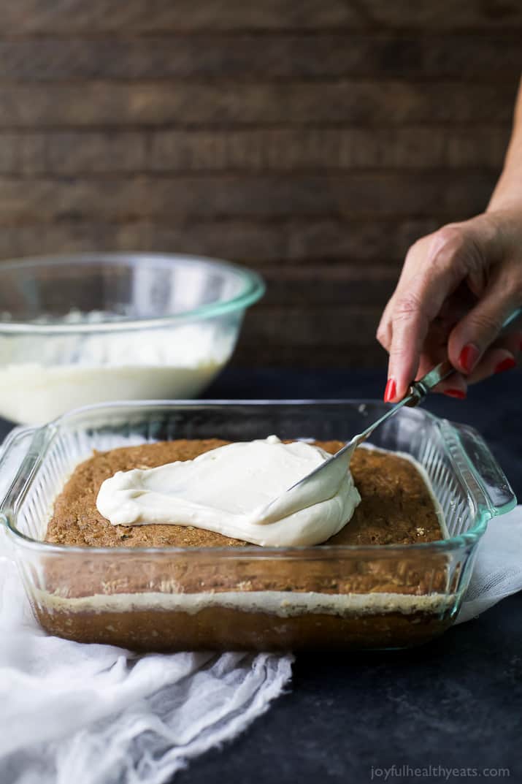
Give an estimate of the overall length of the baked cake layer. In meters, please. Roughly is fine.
about 0.20 meters

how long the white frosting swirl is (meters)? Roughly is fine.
about 0.13 meters

